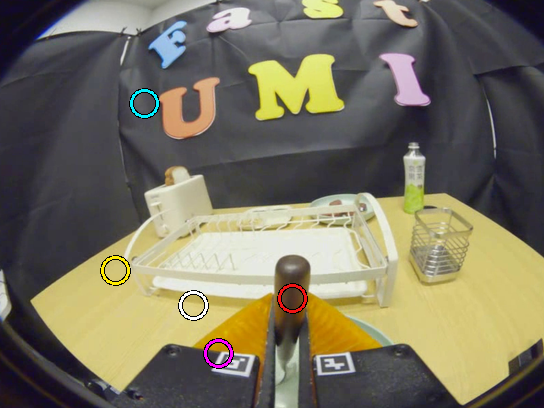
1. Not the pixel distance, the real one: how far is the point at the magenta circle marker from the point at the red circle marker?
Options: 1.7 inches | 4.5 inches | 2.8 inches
1.7 inches
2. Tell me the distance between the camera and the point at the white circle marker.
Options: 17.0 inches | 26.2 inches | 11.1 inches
11.1 inches
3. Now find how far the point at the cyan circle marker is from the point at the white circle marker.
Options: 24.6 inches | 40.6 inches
40.6 inches
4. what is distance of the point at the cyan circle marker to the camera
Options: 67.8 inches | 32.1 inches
32.1 inches
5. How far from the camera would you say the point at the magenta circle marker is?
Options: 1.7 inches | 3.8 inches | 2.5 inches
2.5 inches
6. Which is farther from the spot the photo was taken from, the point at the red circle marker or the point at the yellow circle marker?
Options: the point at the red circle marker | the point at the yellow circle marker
the point at the yellow circle marker
